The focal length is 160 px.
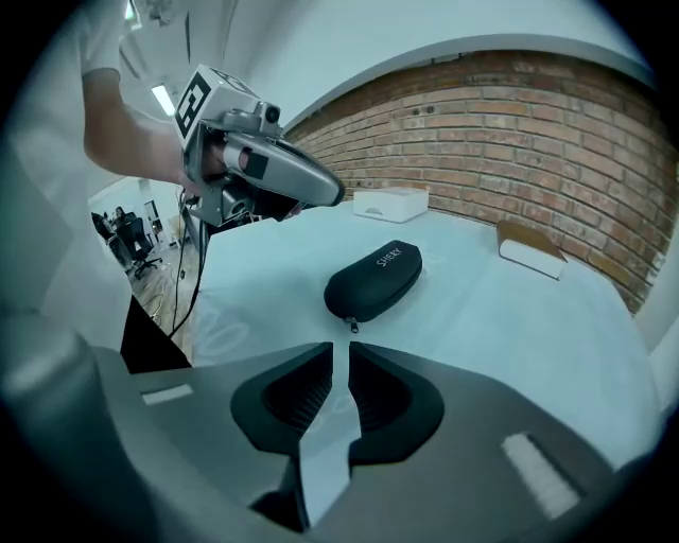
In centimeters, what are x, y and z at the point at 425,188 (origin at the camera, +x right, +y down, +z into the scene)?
(38.5, -35.2, 64.3)

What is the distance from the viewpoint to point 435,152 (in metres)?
0.539

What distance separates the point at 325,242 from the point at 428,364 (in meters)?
0.341

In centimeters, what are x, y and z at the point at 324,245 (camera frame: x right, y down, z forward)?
(-4.0, -4.6, 36.5)

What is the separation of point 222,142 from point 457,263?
375 mm

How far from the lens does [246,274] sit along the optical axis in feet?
0.908

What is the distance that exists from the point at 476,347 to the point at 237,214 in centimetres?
30.2

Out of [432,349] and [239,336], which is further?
[239,336]

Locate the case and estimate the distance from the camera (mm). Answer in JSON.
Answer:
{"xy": [373, 281], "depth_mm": 161}

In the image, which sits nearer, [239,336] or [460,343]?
[460,343]

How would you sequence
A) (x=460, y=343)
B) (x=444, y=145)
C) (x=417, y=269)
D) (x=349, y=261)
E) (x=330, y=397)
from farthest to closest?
(x=444, y=145) → (x=349, y=261) → (x=417, y=269) → (x=460, y=343) → (x=330, y=397)

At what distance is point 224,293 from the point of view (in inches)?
9.05

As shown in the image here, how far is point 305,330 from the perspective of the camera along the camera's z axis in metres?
0.170

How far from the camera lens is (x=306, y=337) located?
0.528 feet

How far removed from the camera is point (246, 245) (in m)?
0.406

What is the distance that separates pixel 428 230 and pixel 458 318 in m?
0.316

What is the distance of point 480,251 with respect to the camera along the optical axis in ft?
0.963

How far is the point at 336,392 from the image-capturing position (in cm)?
11.2
